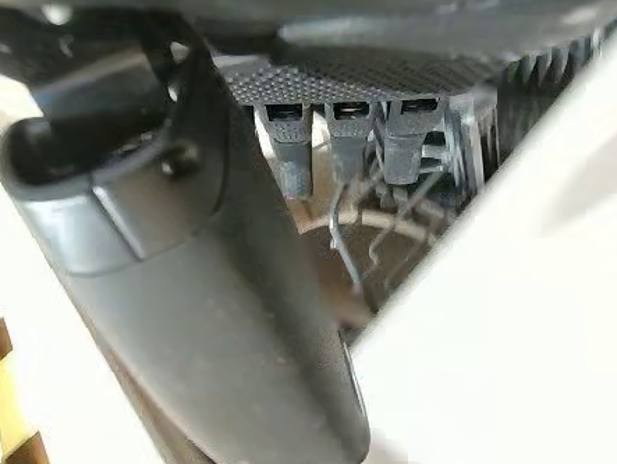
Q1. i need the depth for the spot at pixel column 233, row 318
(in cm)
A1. 6.0

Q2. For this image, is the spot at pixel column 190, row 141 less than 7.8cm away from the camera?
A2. Yes

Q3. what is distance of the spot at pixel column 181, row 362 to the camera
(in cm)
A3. 6.3

